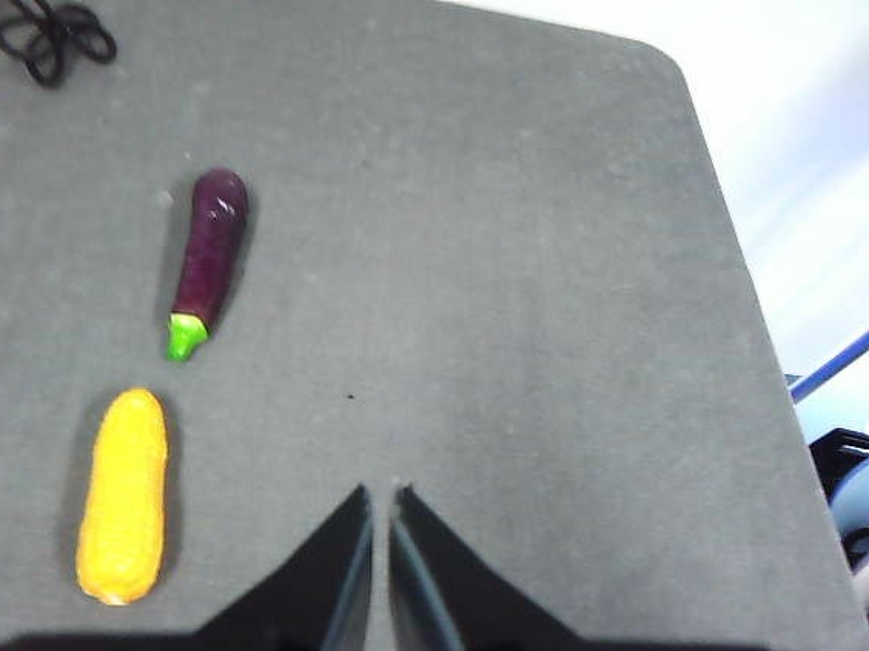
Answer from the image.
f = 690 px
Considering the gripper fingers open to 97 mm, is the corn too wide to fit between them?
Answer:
no
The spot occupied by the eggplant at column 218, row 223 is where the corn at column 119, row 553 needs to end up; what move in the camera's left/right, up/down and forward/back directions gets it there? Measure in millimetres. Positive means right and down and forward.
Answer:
(+21, -206, +131)
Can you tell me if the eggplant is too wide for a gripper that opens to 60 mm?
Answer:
no
